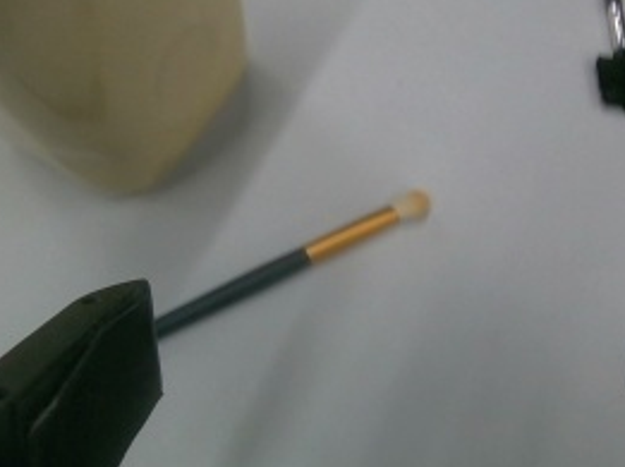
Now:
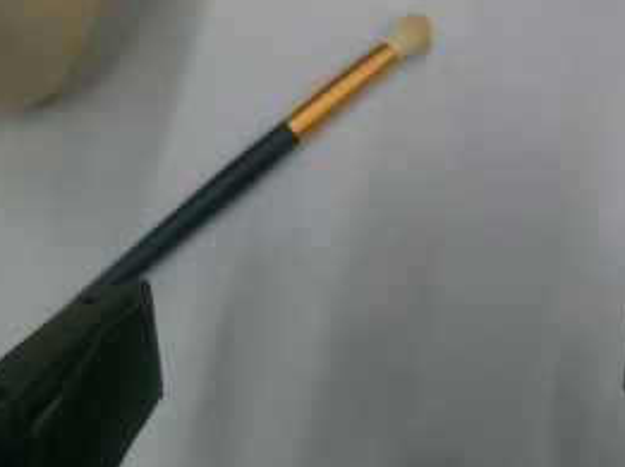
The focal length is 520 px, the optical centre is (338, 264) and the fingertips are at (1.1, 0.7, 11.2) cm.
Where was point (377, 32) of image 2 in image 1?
[389, 196]
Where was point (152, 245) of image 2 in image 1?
[183, 314]
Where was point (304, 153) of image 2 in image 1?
[315, 272]
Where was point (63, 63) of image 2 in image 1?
[155, 171]
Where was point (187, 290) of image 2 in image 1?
[201, 356]
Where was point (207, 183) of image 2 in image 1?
[235, 277]
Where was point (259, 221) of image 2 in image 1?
[272, 315]
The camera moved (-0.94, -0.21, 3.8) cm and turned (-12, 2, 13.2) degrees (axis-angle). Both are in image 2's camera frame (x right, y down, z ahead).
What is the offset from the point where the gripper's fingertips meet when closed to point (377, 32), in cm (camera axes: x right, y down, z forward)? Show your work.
Match in image 1: (389, 196)
Lens distortion: small
Corrected for the turn = (389, 196) rotated by (12, -2, -13.2) degrees = (342, 73)
Disparity in y = 73 - 32 = 41 px
Pixels from centre = 73 - 264 = -191 px
Depth = (focal length * move down - pixels from centre * move ahead) / disparity = (520 * (-0.21) - (-191) * 3.8) / 41 = (-109.2 - (-725.8)) / 41 = 616.6 / 41 = 15.0 cm
Right of the camera = (x - centre x) * depth / focal length = (377 - 338) * 15.0 / 520 = 1.1 cm
Down from the camera = (y - centre y) * depth / focal length = (32 - 264) * 15.0 / 520 = -6.7 cm
Offset = (right, down, depth) - fingertips = (1.1, -6.7, 15.0) - (1.1, 0.7, 11.2) = (0.0, -7.4, 3.8) cm
Would closing now pinch that exact spot? no
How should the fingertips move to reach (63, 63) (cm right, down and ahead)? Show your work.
Match in image 1: (155, 171)
Lens distortion: small
Corrected for the turn = (155, 171) rotated by (12, -2, -13.2) degrees = (93, 102)
Disparity in y = 102 - 63 = 39 px
Pixels from centre = 102 - 264 = -162 px
Depth = (focal length * move down - pixels from centre * move ahead) / disparity = (520 * (-0.21) - (-162) * 3.8) / 39 = (-109.2 - (-615.6)) / 39 = 506.4 / 39 = 13.0 cm
Right of the camera = (x - centre x) * depth / focal length = (63 - 338) * 13.0 / 520 = -6.9 cm
Down from the camera = (y - centre y) * depth / focal length = (63 - 264) * 13.0 / 520 = -5.0 cm
Offset = (right, down, depth) - fingertips = (-6.9, -5.0, 13.0) - (1.1, 0.7, 11.2) = (-8.0, -5.7, 1.8) cm
Would closing now pinch that exact spot? no
